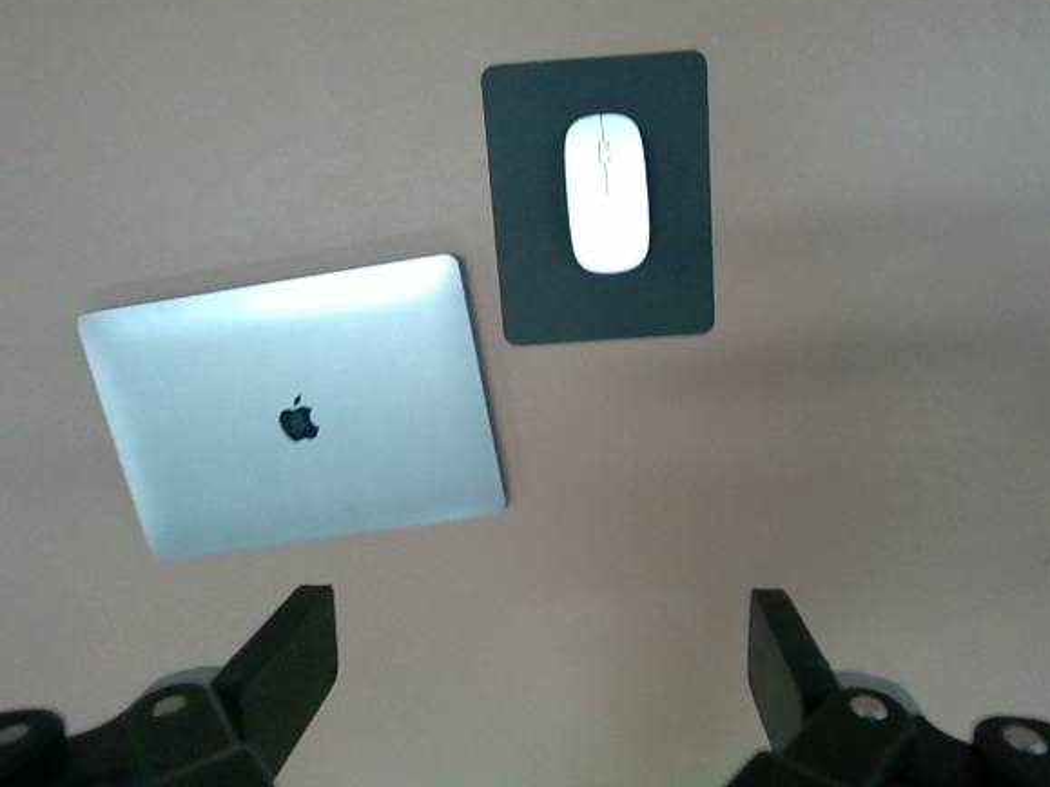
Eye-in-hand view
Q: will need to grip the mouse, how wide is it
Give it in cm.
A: Approx. 5.9 centimetres.
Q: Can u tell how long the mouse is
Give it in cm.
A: Approx. 11.5 centimetres.
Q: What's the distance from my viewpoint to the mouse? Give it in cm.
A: Approx. 50.5 centimetres.
